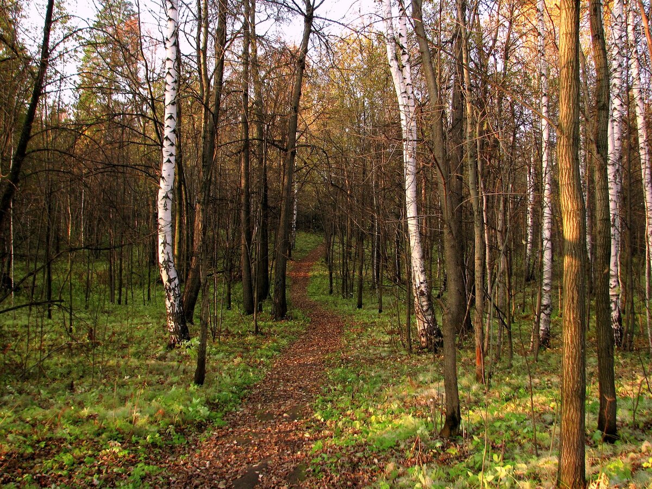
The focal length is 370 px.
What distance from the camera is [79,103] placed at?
11.0 metres

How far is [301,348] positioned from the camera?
10.8 metres

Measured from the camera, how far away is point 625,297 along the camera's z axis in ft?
33.1

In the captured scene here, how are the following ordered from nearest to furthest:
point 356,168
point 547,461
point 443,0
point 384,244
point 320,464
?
point 547,461 < point 320,464 < point 443,0 < point 384,244 < point 356,168

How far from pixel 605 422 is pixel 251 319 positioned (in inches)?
444

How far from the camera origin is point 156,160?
20188 millimetres

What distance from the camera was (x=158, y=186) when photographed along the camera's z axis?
8.95 meters

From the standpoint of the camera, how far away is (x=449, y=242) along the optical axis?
453 cm

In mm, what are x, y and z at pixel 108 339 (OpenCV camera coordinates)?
(-5183, 2277, 8859)

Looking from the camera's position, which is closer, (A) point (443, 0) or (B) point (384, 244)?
(A) point (443, 0)

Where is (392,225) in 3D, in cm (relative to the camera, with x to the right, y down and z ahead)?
(166, -48, 927)

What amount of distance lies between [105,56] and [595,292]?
1080 cm

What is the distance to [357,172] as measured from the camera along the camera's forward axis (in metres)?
18.3

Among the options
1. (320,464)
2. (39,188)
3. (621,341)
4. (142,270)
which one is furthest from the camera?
(142,270)

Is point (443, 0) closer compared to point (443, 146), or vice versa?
point (443, 146)

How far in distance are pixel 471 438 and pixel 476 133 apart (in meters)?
4.69

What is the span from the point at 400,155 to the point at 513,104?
2563 mm

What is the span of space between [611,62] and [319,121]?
13350 mm

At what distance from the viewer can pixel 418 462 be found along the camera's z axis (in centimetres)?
408

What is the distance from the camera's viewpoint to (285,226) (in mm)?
14195

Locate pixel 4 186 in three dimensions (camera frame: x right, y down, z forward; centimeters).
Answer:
(-544, -98, 628)

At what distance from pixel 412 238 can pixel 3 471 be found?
7.85m
